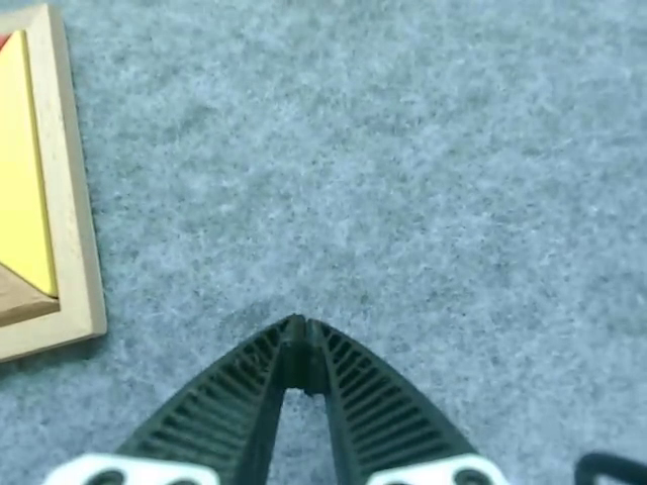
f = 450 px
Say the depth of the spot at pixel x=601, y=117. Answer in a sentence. I'd estimate 139 mm.
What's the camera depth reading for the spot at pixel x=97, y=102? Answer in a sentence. The spot at pixel x=97, y=102 sits about 161 mm away.
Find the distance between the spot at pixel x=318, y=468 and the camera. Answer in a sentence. The spot at pixel x=318, y=468 sits about 131 mm away.
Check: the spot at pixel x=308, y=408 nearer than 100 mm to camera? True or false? False
